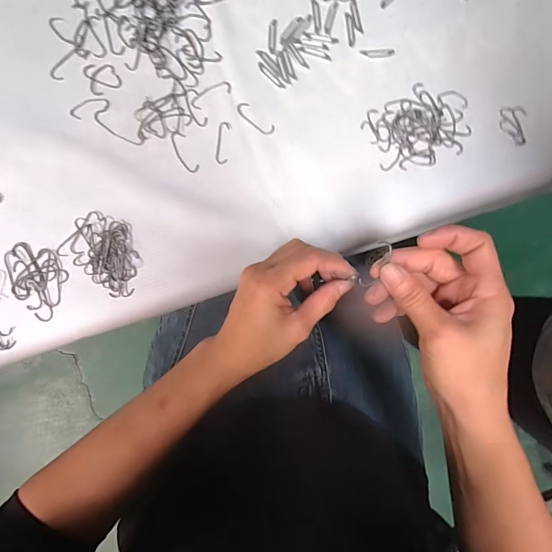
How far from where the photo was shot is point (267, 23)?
1.111 ft

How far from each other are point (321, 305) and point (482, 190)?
227 millimetres

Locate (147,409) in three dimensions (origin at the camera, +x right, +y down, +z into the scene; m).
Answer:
(-0.096, 0.100, 0.262)

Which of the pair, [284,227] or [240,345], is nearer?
[240,345]

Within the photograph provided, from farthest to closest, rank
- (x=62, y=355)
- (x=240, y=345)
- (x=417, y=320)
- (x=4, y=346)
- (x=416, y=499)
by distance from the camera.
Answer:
1. (x=62, y=355)
2. (x=416, y=499)
3. (x=4, y=346)
4. (x=240, y=345)
5. (x=417, y=320)

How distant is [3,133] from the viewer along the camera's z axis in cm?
31.5

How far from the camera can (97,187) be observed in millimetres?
323

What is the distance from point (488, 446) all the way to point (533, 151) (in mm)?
303

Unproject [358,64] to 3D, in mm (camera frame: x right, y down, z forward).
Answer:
(80, -207, 345)

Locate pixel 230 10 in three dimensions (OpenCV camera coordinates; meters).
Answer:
(-0.044, -0.253, 0.336)

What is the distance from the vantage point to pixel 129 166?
329 mm

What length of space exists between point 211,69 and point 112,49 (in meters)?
0.092

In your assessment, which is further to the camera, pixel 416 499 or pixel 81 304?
pixel 416 499

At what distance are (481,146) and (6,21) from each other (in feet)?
1.524

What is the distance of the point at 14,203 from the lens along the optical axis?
31.9 cm

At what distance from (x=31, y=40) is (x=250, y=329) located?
13.08 inches

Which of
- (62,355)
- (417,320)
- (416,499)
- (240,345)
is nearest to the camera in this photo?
(417,320)

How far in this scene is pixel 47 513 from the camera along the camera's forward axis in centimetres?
24.1

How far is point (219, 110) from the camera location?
0.336m

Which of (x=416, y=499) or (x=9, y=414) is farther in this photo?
(x=9, y=414)

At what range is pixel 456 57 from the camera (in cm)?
35.4

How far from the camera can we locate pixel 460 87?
1.159 feet

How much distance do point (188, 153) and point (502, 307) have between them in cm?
28.5
